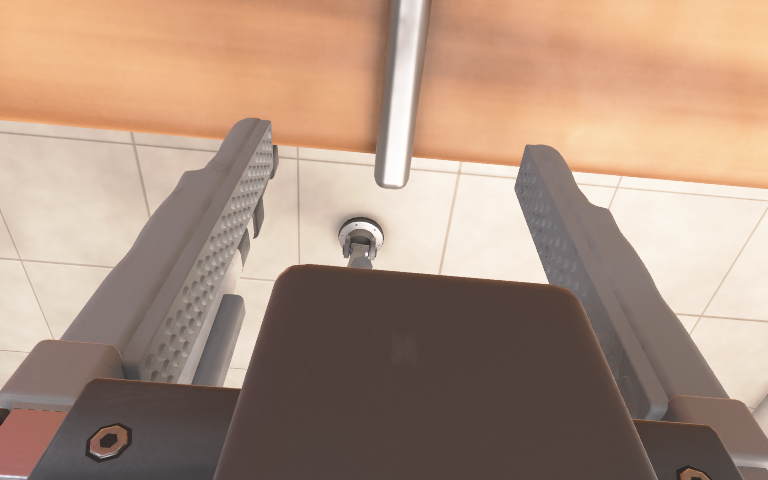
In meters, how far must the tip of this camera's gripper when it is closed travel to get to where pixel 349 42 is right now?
0.045

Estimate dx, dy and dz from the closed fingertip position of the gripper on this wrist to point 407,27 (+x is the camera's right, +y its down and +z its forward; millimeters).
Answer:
(3, -41, -3)

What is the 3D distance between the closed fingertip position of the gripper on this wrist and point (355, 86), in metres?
0.037

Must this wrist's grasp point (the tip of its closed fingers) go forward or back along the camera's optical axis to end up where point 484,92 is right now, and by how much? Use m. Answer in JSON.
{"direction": "forward", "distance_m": 0.019}

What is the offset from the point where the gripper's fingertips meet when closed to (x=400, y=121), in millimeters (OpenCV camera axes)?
(2, -15, 16)

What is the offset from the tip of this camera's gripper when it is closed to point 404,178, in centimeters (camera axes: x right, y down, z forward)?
(0.4, 0.4, 3.0)

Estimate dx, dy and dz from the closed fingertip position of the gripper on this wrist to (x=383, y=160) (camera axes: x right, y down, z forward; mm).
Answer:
(-4, -2, 25)

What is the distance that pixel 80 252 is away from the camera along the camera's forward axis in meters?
1.149

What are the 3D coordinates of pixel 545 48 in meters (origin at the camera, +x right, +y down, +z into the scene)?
(0.056, -0.066, 0.176)

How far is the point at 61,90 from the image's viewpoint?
18.9 centimetres

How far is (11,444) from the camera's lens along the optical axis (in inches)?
2.53

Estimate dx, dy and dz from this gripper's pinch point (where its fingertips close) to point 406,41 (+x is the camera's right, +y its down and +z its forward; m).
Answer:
(0.003, -0.037, 0.000)

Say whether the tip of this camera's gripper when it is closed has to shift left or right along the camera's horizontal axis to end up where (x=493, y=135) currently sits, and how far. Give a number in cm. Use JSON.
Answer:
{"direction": "right", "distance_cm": 3.8}

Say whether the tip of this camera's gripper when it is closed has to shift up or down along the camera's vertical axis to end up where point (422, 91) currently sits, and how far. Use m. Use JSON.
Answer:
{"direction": "up", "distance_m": 0.027}

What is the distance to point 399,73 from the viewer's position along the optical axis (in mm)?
172

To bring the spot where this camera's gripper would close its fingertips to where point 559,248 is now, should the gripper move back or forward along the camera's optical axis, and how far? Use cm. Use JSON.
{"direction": "back", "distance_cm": 4.0}

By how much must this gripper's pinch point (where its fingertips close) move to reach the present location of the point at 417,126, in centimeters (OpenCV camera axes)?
(0.9, -1.6, 2.7)

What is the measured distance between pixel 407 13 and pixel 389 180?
0.060 m
